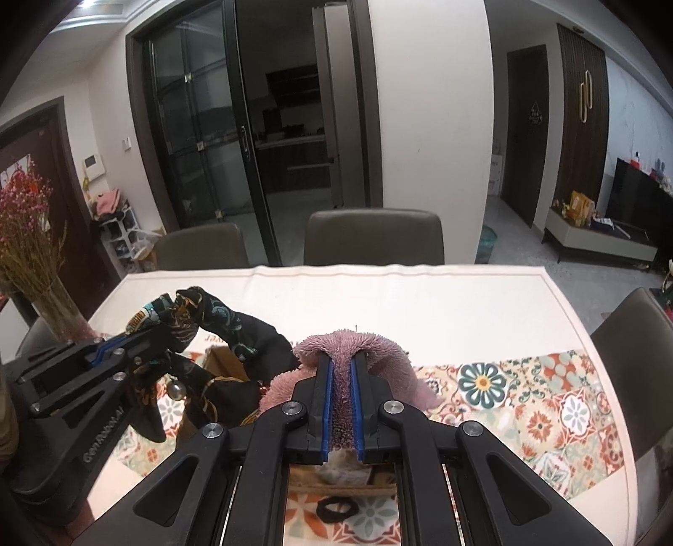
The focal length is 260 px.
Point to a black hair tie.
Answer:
(336,510)

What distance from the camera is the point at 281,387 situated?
0.143m

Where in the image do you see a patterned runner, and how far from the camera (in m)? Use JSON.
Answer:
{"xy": [525, 399], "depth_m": 0.327}

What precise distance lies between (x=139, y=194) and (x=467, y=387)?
2.206 meters

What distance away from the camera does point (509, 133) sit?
7.856ft

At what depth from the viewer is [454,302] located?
0.529 meters

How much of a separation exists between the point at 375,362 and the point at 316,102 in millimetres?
3713

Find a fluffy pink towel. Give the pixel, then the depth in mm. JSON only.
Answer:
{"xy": [378, 353], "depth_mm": 121}

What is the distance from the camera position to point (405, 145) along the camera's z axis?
3.712ft

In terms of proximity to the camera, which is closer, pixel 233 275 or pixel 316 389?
pixel 316 389

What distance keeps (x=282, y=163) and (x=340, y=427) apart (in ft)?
11.760

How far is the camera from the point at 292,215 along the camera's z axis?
277.7 centimetres

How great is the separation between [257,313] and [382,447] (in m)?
0.534

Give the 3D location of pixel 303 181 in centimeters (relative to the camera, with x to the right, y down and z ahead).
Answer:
(-49.9, -145.8, 326.0)

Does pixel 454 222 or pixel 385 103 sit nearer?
pixel 385 103

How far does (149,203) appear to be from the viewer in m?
1.473

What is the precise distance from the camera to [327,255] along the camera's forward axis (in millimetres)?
699

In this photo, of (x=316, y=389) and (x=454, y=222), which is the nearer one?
(x=316, y=389)

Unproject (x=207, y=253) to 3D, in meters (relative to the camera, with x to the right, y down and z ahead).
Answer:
(-0.414, -0.112, 0.729)

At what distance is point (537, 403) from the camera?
314mm
